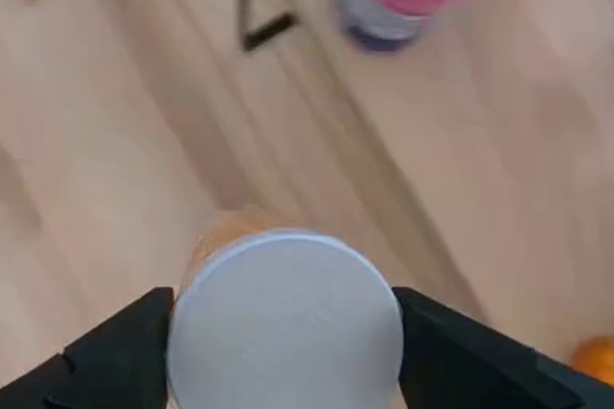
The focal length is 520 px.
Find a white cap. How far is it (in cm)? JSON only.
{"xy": [286, 340], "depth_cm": 9.0}
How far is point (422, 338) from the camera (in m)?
0.09
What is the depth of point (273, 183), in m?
0.36
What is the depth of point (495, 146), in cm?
20.9
